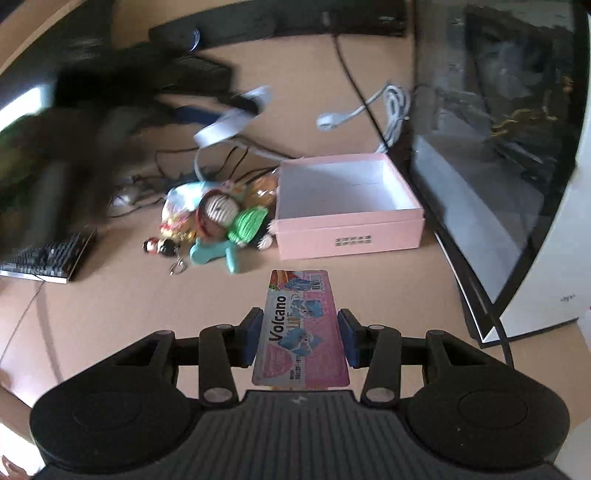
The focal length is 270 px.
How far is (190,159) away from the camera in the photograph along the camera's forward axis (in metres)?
0.580

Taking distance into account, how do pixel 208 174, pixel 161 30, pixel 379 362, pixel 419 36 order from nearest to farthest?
pixel 379 362, pixel 419 36, pixel 161 30, pixel 208 174

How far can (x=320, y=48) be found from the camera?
16.35 inches

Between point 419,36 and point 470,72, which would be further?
point 419,36

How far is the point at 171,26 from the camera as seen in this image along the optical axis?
362mm

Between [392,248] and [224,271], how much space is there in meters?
0.244

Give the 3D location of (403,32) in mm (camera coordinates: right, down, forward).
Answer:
(208, -404, 362)

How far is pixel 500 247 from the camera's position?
0.229 meters

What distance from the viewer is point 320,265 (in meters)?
0.383

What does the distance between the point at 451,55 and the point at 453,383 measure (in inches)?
15.33

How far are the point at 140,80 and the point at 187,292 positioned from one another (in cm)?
29.4

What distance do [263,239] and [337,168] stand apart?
212mm

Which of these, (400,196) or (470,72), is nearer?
(470,72)

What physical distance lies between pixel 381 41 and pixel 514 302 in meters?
0.483

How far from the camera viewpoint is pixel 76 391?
4.5 centimetres

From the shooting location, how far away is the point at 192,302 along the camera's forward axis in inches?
14.02

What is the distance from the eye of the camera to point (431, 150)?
15.07 inches

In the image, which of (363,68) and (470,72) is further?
(363,68)

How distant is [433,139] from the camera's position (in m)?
0.402

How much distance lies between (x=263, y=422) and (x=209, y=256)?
1.220 ft

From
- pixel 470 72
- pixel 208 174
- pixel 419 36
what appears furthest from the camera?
pixel 208 174

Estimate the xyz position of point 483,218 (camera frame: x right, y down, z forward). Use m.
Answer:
(0.221, -0.037, 0.262)

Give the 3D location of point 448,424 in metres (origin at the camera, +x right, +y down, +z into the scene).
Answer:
(0.033, 0.036, 0.042)
